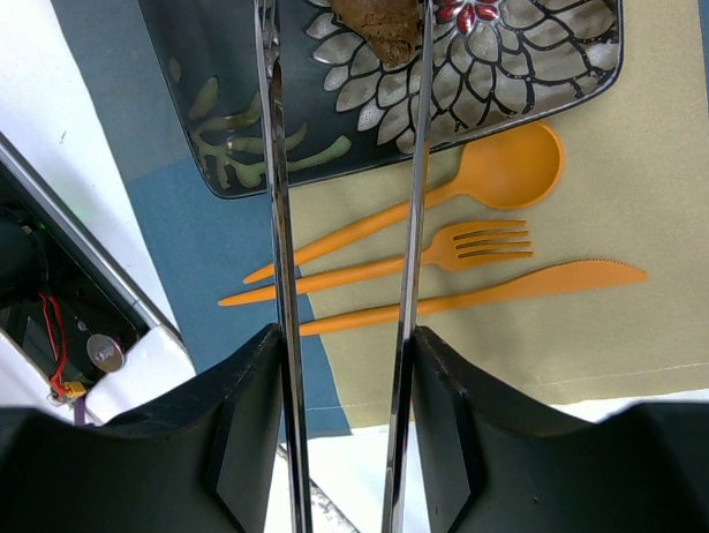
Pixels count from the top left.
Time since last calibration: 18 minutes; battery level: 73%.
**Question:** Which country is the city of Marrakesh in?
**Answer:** Marrakesh is in Morocco.

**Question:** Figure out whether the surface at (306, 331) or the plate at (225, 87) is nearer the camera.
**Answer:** The plate at (225, 87)

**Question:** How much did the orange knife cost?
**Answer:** I can't tell its price from the photo.

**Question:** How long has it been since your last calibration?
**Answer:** 18 minutes.

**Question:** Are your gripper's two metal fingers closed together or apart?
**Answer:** They are apart, with a gap between them.

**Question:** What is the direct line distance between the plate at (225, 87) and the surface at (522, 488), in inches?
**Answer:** 8.6 inches

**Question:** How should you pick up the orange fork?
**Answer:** Grip it gently around the middle of its handle, keeping clear of the tines.

